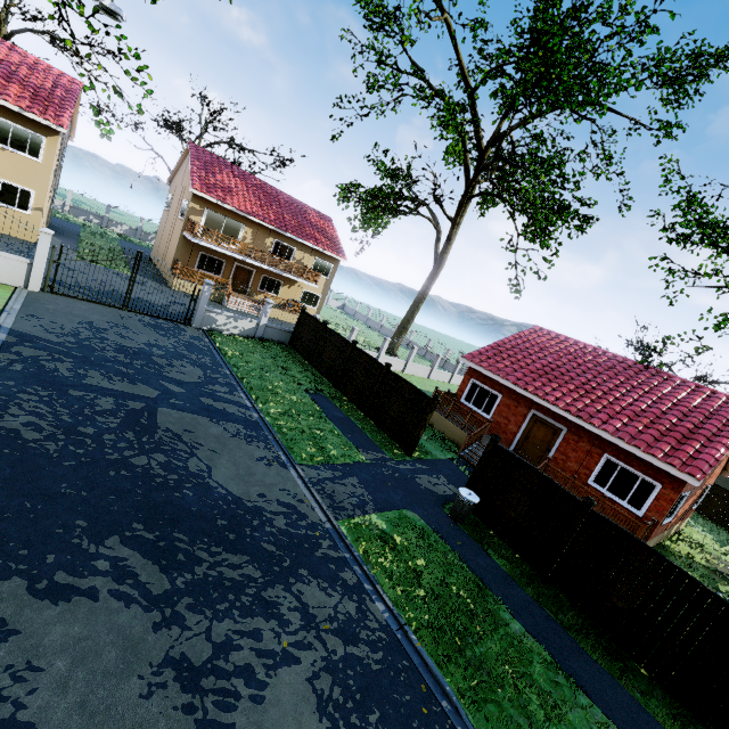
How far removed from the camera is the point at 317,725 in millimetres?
4828

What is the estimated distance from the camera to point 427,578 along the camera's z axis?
817cm

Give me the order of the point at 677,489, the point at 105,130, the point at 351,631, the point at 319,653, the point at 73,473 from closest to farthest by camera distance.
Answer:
the point at 319,653
the point at 351,631
the point at 73,473
the point at 105,130
the point at 677,489

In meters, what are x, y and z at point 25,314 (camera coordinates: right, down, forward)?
(-11.63, -1.70, 12.51)

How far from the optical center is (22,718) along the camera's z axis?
151 inches

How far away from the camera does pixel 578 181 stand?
103 ft

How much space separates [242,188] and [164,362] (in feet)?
67.9

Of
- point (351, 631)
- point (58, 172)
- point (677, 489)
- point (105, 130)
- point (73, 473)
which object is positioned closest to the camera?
point (351, 631)

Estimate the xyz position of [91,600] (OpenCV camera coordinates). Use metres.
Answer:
(-3.83, 3.32, 5.12)

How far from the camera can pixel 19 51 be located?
2141 centimetres

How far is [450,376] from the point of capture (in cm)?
3316

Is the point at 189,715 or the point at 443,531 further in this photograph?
the point at 443,531

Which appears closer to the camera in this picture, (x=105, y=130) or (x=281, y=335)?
(x=105, y=130)

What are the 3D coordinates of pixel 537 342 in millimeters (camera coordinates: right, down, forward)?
(9750, -1255, 20594)

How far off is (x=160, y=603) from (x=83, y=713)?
144 centimetres

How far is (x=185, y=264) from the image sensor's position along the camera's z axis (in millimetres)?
26703

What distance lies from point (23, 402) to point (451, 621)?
34.6 feet

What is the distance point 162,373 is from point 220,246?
1690cm

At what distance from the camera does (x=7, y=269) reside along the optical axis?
1420 cm

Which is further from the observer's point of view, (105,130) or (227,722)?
(105,130)

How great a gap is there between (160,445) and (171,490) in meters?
1.64

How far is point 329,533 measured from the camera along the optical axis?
8438 millimetres

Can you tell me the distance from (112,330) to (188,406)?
5898mm
